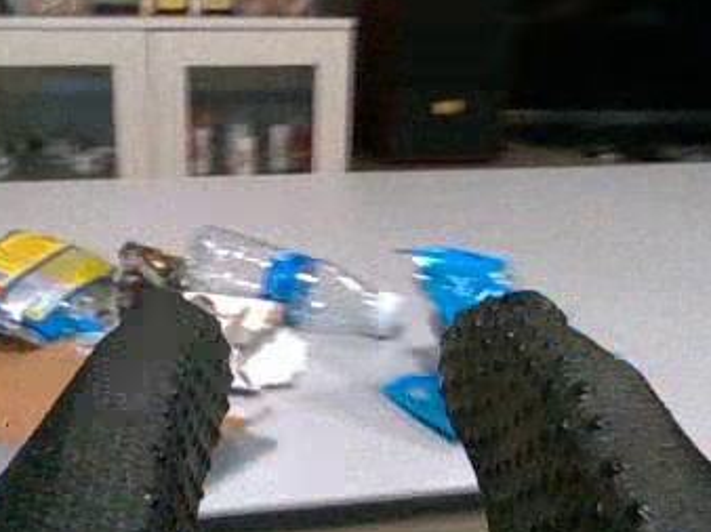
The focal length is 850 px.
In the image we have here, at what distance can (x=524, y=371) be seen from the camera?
8.7cm

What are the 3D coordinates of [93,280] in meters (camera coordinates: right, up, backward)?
(-0.177, -0.010, -0.560)

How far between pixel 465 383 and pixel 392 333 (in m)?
0.44

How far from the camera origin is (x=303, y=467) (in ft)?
1.28

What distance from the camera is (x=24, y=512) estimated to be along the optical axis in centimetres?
6.1

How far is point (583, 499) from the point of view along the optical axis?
0.07 m

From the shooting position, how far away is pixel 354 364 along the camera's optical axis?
0.49m

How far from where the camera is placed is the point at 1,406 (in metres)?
0.42

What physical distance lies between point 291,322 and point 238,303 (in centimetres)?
3.5

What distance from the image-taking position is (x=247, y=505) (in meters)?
0.36

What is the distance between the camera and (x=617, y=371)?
8.4 centimetres

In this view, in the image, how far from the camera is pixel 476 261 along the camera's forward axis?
50.0cm

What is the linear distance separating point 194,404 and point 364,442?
0.34 m

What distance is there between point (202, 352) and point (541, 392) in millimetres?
35

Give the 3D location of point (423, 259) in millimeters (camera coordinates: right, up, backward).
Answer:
(38, 4, -493)

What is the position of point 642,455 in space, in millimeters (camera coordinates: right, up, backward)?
(23, -15, -71)
